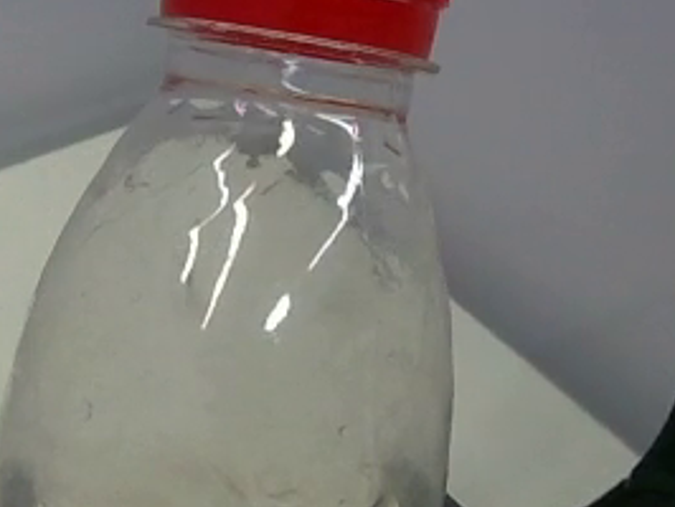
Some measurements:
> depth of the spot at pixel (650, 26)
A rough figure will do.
roughly 73 cm
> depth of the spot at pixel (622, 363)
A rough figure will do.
roughly 82 cm
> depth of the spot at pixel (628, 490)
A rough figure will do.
roughly 40 cm
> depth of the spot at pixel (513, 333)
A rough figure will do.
roughly 87 cm
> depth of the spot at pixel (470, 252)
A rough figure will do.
roughly 88 cm
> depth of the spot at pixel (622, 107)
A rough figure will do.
roughly 76 cm
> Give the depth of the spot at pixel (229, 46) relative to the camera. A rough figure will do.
roughly 11 cm
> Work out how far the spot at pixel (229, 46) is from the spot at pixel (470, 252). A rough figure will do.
roughly 78 cm
